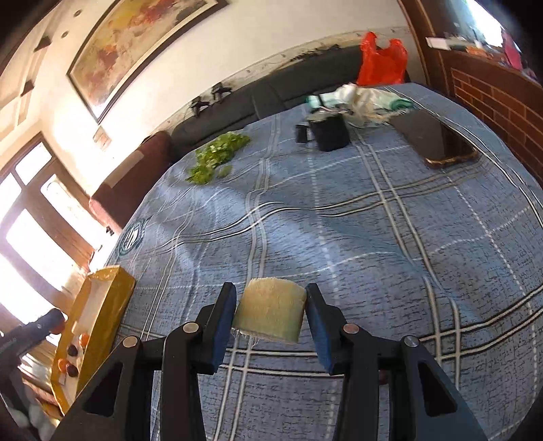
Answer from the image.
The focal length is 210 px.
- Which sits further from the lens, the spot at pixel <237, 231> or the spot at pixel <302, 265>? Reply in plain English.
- Farther: the spot at pixel <237, 231>
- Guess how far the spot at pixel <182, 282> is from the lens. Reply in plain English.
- That's 24.8 centimetres.
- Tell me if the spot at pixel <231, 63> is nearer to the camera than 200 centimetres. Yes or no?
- Yes.
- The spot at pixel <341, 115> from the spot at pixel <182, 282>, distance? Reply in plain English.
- Best guess: 32.1 centimetres.
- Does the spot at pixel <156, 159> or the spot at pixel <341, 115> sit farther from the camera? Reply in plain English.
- The spot at pixel <156, 159> sits farther back.
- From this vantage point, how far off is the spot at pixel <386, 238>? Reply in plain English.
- Maybe 15.8 centimetres.
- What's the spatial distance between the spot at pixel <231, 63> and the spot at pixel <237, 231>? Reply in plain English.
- Just about 160.5 centimetres.
